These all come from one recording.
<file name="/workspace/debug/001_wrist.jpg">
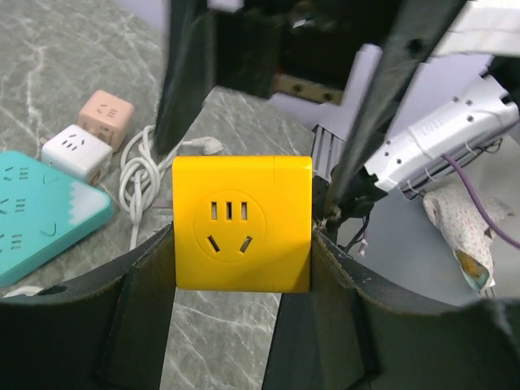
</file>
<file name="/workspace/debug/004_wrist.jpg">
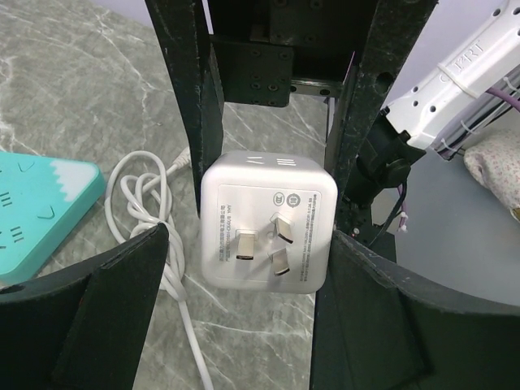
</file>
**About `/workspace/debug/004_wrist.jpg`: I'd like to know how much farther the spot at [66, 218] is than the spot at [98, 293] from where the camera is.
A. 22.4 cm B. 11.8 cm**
A.

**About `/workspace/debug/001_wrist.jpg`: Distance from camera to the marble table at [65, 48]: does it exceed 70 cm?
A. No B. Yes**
A.

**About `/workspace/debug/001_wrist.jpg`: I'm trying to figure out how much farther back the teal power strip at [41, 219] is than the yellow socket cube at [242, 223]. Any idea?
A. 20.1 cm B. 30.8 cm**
A.

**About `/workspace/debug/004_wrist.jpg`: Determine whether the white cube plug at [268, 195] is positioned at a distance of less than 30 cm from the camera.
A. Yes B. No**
A.

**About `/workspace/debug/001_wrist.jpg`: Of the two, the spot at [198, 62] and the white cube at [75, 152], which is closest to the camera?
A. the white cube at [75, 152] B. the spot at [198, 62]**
B.

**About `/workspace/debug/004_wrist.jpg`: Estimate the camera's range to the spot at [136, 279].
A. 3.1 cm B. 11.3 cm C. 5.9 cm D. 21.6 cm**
B.

